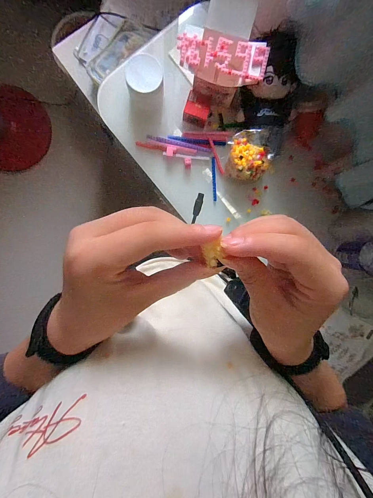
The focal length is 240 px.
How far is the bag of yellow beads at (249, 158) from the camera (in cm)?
54.5
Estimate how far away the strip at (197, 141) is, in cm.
56.4
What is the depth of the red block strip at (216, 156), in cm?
57.0
